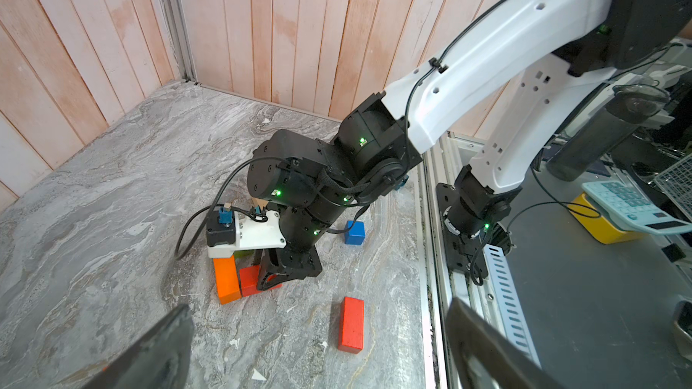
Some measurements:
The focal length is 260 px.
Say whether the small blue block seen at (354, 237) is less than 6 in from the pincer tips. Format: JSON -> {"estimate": false}
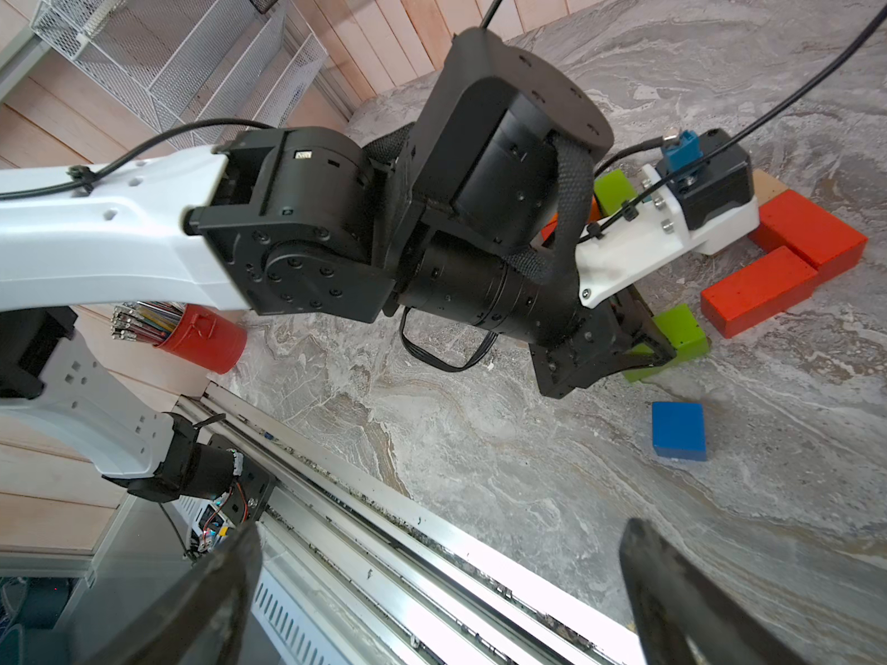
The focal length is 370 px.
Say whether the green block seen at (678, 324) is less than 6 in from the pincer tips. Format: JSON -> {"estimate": false}
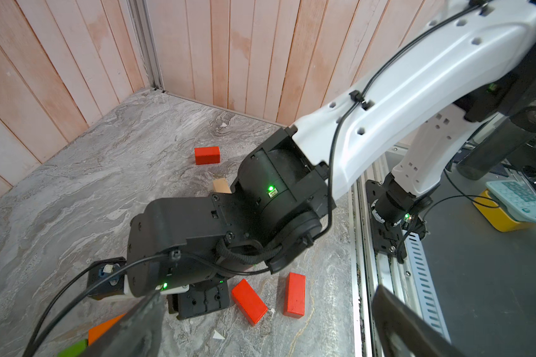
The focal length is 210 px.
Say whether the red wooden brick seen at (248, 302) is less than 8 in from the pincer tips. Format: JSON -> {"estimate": false}
